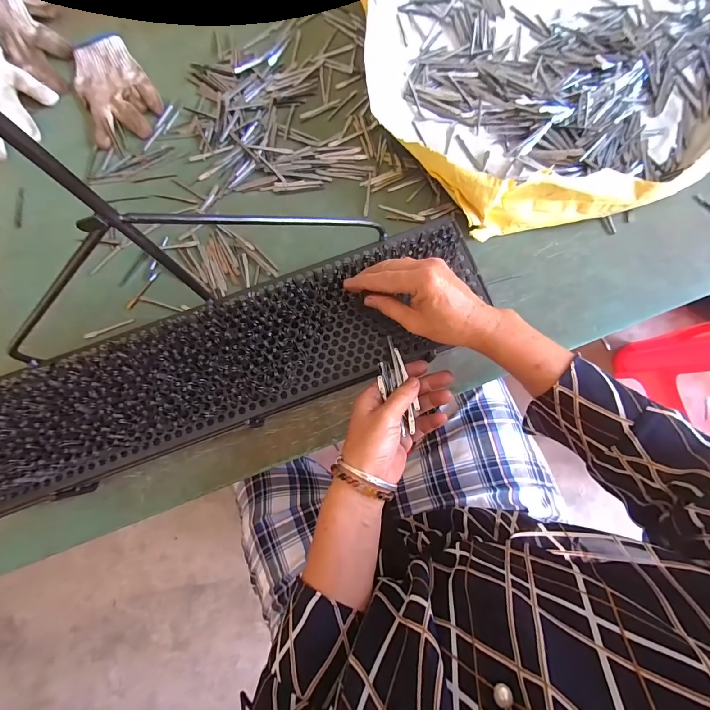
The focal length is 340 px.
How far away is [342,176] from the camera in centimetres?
49.9

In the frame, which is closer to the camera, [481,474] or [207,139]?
[481,474]

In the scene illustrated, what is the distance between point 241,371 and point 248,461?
12.3cm

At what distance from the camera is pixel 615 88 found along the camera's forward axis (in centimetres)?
49.8

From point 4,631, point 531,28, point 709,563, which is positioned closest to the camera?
point 709,563

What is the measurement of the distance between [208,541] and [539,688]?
1040 millimetres

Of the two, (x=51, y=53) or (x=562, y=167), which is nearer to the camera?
(x=562, y=167)

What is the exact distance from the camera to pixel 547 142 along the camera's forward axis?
0.483 meters

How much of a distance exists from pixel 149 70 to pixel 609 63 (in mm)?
700

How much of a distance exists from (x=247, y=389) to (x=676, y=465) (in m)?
0.379

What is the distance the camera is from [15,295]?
48.7cm

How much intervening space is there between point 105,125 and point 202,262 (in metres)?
0.276

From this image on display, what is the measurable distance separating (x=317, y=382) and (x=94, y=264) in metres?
0.373

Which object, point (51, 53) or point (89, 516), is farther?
point (51, 53)

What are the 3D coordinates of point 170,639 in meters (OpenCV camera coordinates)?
(-0.515, 0.796, 0.963)

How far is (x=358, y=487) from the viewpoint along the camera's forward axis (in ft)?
0.947

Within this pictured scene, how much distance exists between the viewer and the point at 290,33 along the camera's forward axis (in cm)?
55.2

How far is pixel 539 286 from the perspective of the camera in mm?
459

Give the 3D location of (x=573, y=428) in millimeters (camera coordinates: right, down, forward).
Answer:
(192, 64, 303)

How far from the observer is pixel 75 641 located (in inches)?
39.14

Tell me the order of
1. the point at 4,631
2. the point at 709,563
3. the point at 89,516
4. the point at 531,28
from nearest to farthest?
the point at 709,563 < the point at 89,516 < the point at 531,28 < the point at 4,631

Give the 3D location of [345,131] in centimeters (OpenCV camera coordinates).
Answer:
(-1.4, -33.3, 51.4)

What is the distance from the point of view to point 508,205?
44.7 centimetres
